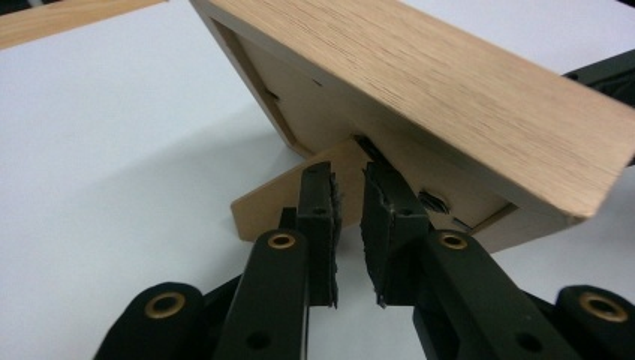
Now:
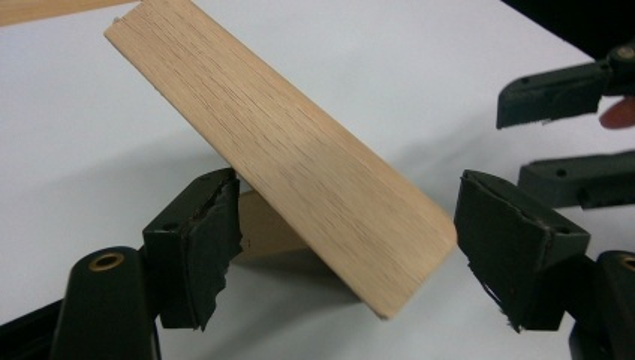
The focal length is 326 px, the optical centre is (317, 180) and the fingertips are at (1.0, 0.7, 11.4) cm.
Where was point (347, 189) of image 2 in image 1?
[499, 90]
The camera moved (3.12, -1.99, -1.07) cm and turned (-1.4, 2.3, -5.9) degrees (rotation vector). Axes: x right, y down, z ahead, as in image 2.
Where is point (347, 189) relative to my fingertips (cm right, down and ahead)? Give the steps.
Match in image 1: (499, 90)
Lens distortion: small
With the camera's turn undone = (499, 90) rotated by (1.4, -2.3, 5.9) degrees = (492, 102)
Disparity in x = 492 - 347 = 145 px
Pixels from centre = 492 - 317 = 175 px
Depth = (focal length * move right - pixels from centre * move ahead) / disparity = (326 * 3.12 - 175 * (-1.07)) / 145 = (1017.12 - (-187.25)) / 145 = 1204.37 / 145 = 8.3 cm
Right of the camera = (x - centre x) * depth / focal length = (347 - 317) * 8.3 / 326 = 0.8 cm
Down from the camera = (y - centre y) * depth / focal length = (189 - 180) * 8.3 / 326 = 0.2 cm
From the fingertips = (right, down, depth) - fingertips = (0.8, 0.2, 8.3) - (1.0, 0.7, 11.4) = (-0.2, -0.5, -3.1) cm
If I closed now, would that point be between the fingertips? maybe
